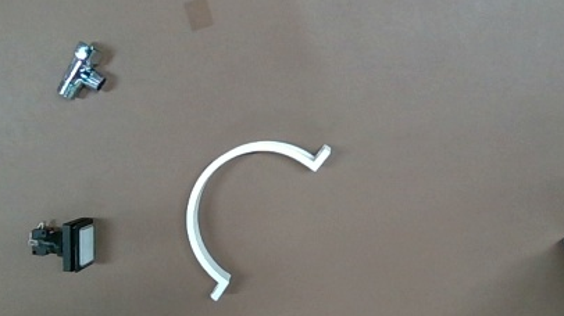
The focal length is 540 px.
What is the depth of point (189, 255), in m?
0.573
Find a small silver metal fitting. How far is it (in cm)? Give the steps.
Position in the image: (81, 75)
Endpoints: (77, 94), (97, 50)
Apparent span = sqrt((97 - 77)^2 + (94 - 50)^2) = 48 px
Physical span ≈ 4.9 cm
Depth = focal length * physical span / apparent span = 540 * 4.9 / 48 = 55.1 cm
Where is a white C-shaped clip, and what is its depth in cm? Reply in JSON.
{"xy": [311, 161], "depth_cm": 54.9}
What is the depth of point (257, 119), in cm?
56.0
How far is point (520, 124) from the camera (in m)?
0.566
